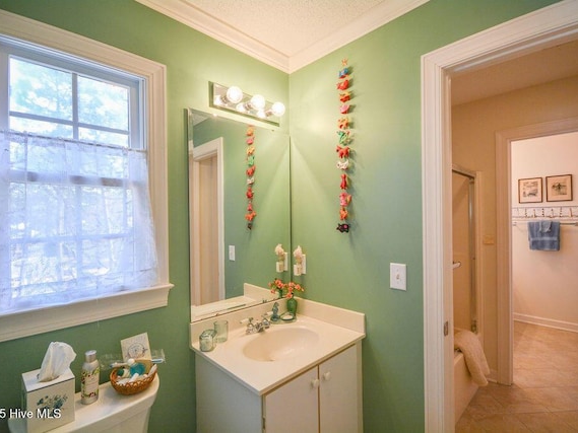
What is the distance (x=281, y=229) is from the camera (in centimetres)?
193

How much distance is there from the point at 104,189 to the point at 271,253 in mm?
1018

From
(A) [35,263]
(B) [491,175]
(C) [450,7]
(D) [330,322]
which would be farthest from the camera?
(B) [491,175]

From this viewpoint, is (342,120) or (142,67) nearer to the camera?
(142,67)

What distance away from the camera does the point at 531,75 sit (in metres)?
2.15

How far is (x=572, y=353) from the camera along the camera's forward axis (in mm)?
2885

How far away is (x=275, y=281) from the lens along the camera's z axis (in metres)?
1.83

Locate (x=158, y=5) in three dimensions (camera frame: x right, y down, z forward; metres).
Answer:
(-0.63, -1.03, 1.37)

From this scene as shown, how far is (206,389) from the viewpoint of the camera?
1.38 meters

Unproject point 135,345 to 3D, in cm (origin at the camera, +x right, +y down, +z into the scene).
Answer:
(-69, 58, 128)

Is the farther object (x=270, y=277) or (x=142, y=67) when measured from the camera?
(x=270, y=277)

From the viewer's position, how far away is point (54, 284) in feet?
3.60

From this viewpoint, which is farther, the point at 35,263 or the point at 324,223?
the point at 324,223

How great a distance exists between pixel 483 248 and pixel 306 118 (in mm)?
2012

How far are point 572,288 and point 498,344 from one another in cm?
197

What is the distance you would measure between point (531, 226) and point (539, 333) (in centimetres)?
134

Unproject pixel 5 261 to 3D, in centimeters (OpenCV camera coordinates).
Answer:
(-101, 16, 101)

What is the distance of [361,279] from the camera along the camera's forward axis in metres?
1.59

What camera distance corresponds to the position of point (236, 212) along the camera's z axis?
5.67ft

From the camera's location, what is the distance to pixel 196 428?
1474 millimetres

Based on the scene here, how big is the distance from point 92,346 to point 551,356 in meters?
3.98

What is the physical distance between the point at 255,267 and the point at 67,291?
3.11 ft

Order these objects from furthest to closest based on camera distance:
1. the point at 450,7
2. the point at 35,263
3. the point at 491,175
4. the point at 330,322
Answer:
the point at 491,175
the point at 330,322
the point at 450,7
the point at 35,263
